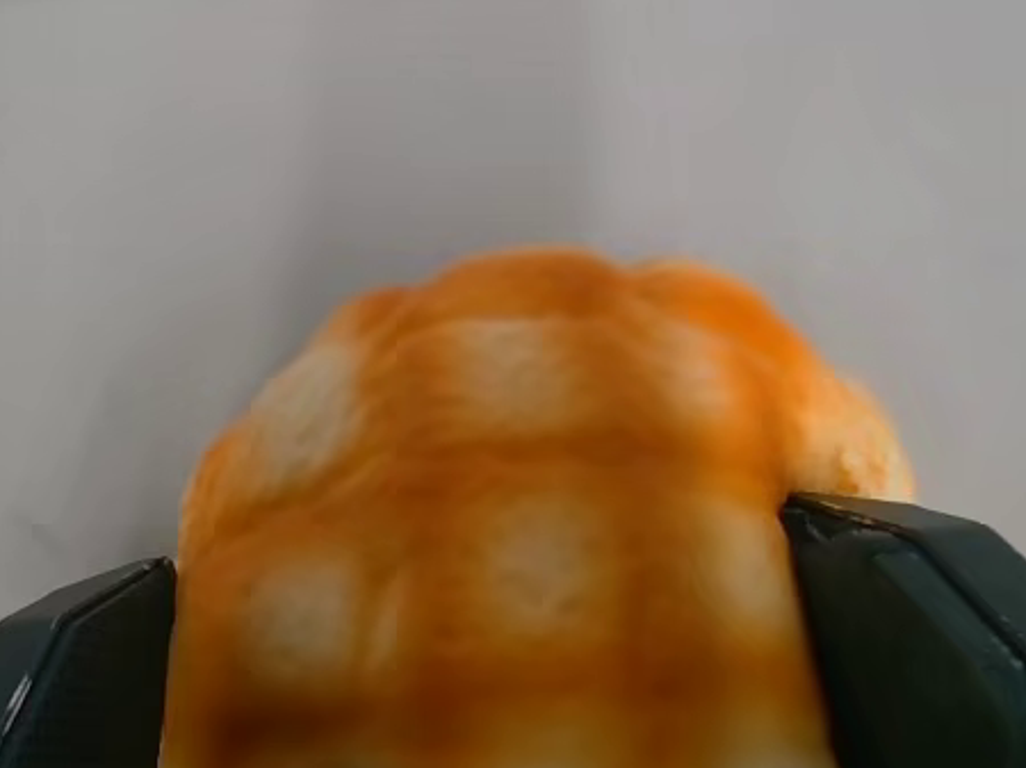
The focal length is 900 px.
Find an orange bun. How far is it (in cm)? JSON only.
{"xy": [523, 650], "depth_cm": 7.7}
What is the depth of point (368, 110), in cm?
15.0
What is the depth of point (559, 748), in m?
0.075
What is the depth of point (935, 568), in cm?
7.2
